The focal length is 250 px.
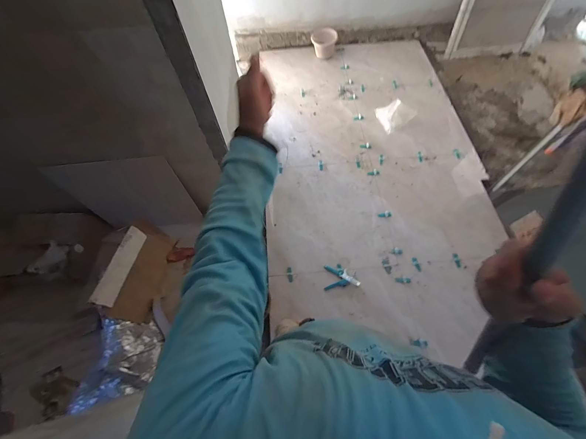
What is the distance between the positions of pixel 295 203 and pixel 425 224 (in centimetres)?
83.7

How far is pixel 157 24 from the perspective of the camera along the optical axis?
0.707 m

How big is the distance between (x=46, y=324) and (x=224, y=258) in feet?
5.597

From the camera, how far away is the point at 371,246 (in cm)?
149.1

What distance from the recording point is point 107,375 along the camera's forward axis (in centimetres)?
110.4

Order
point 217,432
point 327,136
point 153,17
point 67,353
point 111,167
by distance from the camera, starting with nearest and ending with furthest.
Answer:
point 217,432, point 153,17, point 111,167, point 67,353, point 327,136

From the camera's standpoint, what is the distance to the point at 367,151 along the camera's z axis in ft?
5.955

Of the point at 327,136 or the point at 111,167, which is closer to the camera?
the point at 111,167

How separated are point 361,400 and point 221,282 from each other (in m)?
0.190

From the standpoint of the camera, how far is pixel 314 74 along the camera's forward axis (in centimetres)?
212.3

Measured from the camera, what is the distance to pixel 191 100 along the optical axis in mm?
945

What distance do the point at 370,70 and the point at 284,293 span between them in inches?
77.19

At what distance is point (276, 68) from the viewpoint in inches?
87.47

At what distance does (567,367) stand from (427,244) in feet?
4.301

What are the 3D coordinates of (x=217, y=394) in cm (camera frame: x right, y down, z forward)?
(-5.8, 13.5, 19.1)

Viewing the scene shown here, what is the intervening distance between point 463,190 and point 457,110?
29.31 inches

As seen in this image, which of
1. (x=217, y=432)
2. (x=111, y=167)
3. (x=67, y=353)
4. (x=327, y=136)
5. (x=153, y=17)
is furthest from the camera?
(x=327, y=136)

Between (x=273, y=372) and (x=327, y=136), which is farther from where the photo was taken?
(x=327, y=136)

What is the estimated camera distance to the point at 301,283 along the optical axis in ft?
4.727

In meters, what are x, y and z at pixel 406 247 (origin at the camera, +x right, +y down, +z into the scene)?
(0.680, 0.167, 1.486)

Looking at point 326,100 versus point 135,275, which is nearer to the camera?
point 135,275

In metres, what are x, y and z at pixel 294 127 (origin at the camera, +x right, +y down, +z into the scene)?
(0.010, -0.714, 1.913)

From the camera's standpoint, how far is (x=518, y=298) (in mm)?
245
